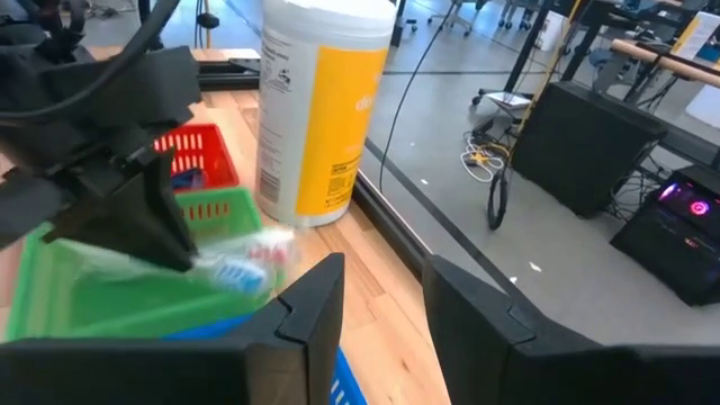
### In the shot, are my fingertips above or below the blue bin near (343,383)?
above

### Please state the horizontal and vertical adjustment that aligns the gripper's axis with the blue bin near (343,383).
1.9 cm to the left; 12.0 cm down

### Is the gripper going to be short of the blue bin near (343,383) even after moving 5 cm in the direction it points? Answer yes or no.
yes

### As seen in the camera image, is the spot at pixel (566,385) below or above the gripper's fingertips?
below

